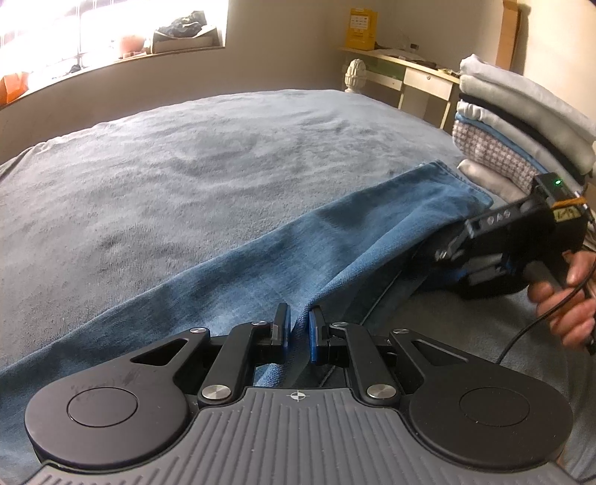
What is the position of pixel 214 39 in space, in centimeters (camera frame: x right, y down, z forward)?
(-45.4, -109.7, 113.7)

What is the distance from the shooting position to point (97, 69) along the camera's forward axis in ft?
2.741

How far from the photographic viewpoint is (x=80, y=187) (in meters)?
0.320

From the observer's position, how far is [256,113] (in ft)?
1.912

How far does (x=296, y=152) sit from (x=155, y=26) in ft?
5.141

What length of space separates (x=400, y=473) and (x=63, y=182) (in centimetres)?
52.7

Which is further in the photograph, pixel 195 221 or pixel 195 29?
pixel 195 29

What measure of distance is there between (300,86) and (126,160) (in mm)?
1308

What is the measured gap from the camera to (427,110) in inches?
53.95

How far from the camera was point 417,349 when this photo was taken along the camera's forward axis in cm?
8.7

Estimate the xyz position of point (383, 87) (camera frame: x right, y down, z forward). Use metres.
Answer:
(0.452, -0.855, 1.290)

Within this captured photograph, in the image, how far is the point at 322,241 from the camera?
0.265 metres

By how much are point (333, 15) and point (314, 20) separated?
0.402 ft

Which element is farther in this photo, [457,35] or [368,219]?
[457,35]

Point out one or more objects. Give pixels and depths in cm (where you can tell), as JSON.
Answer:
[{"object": "desk", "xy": [417, 75], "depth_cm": 109.0}, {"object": "window sill", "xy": [118, 61]}, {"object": "grey blanket", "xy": [186, 168], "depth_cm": 37.4}, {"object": "cable", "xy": [514, 339]}]

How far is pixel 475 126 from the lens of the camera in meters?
0.413

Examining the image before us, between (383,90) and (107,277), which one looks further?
(383,90)

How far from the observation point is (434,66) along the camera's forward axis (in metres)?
1.185
